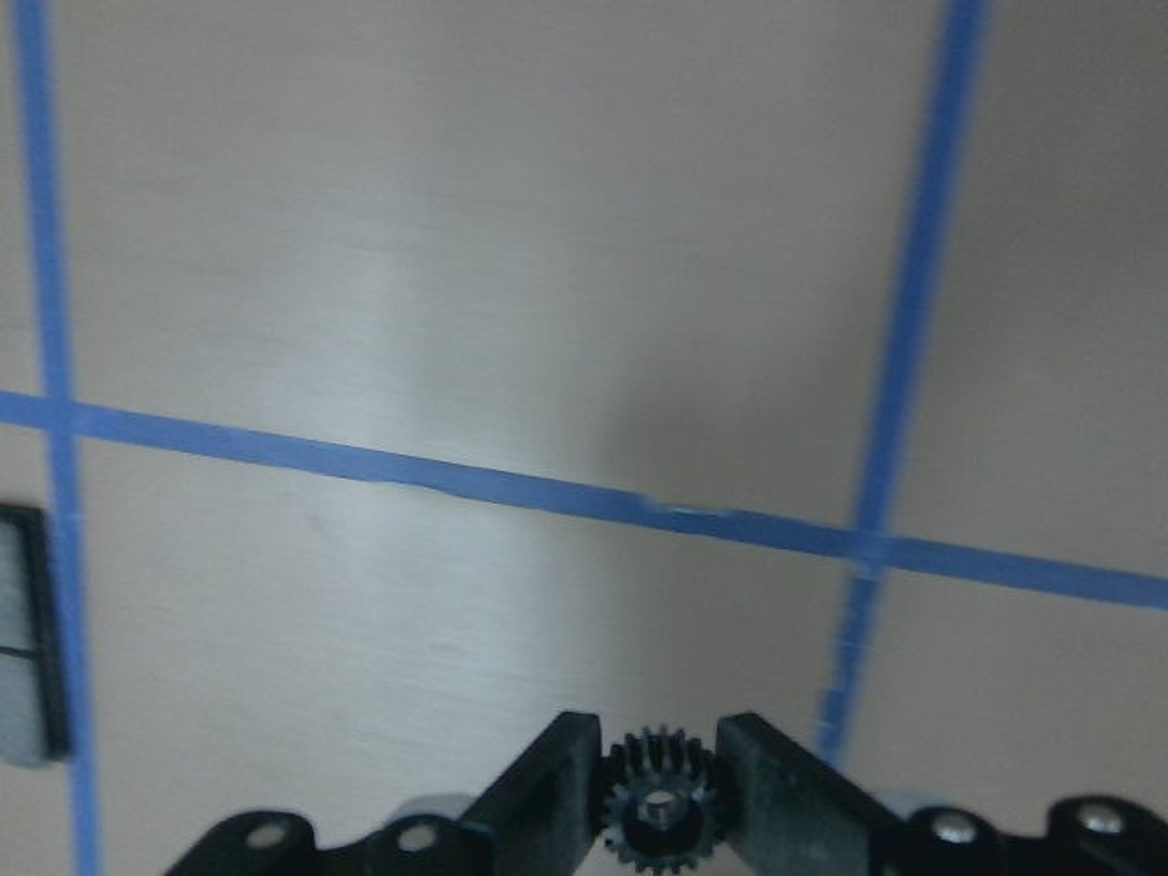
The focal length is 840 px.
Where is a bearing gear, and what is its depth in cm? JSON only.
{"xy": [663, 816], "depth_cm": 13.8}
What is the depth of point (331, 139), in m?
0.221
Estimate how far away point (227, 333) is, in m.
0.238
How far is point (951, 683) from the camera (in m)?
0.253
